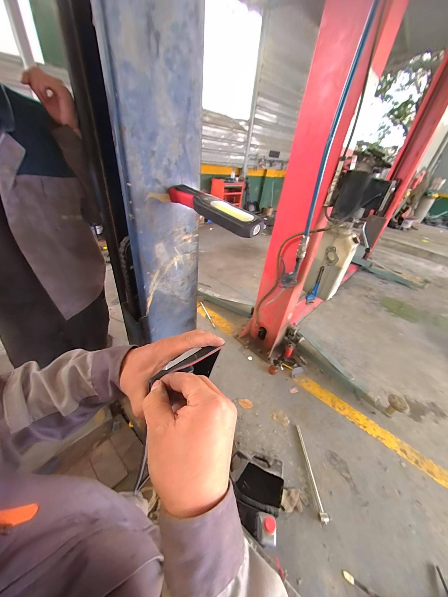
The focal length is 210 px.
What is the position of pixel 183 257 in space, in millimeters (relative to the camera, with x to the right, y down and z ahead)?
(-133, -137, 699)

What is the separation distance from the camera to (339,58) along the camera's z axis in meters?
1.05

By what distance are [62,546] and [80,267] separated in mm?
773

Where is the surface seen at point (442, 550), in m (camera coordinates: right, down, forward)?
(0.996, 1.148, 0.957)

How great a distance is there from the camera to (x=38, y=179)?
0.59 meters

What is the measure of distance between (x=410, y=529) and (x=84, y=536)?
1552 millimetres

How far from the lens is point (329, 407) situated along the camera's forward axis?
1477 mm

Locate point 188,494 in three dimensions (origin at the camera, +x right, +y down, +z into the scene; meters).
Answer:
(-0.027, 0.151, 0.162)

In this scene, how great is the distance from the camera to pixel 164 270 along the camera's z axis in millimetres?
671

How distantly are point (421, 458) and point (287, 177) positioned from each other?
6.230 feet

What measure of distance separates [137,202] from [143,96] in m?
0.20

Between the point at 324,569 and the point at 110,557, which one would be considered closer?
the point at 110,557

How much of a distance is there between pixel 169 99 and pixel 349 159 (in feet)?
3.26

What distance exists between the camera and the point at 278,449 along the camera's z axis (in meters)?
1.24

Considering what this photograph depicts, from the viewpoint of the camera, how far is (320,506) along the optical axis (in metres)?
1.04

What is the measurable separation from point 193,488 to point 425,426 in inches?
79.55

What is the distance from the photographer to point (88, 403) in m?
0.31

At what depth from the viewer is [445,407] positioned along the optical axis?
1546mm

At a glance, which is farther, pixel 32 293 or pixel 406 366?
pixel 406 366

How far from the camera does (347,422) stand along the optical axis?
4.617ft

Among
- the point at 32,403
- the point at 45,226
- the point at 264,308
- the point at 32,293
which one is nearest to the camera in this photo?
the point at 32,403

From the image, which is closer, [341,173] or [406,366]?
[341,173]

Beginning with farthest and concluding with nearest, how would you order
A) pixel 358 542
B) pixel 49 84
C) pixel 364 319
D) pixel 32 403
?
1. pixel 364 319
2. pixel 358 542
3. pixel 49 84
4. pixel 32 403
